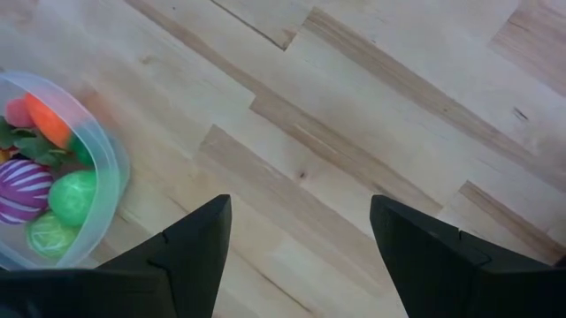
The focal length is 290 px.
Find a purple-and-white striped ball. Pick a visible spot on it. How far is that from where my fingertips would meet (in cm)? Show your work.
Where the fingertips would meet: at (310, 207), depth ~ 10.9 cm
Purple-and-white striped ball: at (26, 177), depth ~ 25.3 cm
Ahead = object depth - fingertip depth = 25.3 - 10.9 = 14.4 cm
Right of the fingertips ~ -23.7 cm
Down from the fingertips ~ -0.1 cm
Straight-line distance = sqrt(ahead**2 + right**2 + down**2) = sqrt(14.4**2 + (-23.7)**2 + (-0.1)**2) = 27.7 cm
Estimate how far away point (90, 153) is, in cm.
23.8
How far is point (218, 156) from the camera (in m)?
0.269
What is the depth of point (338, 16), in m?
0.234
